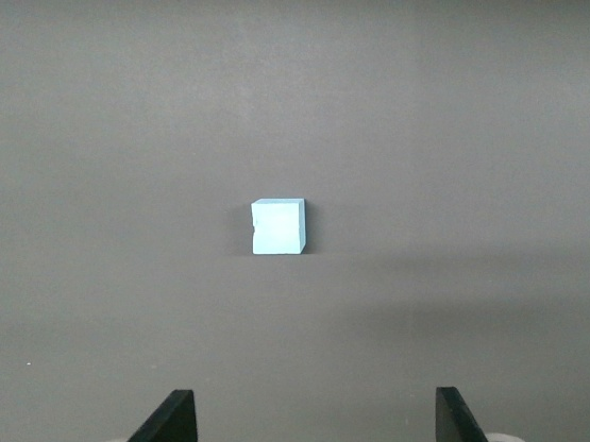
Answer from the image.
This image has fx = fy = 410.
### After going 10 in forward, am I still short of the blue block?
yes

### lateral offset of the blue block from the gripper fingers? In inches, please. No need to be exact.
left 3 in

